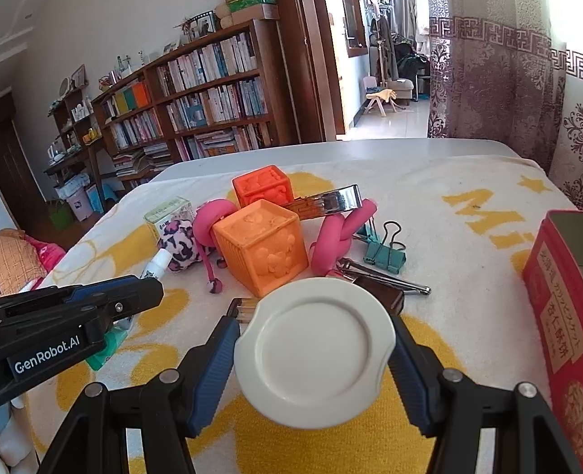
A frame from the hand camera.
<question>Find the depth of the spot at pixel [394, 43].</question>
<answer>298.7 cm</answer>
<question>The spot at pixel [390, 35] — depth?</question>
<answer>278.4 cm</answer>
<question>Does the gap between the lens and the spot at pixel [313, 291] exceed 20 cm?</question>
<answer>no</answer>
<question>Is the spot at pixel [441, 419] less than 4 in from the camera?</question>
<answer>yes</answer>
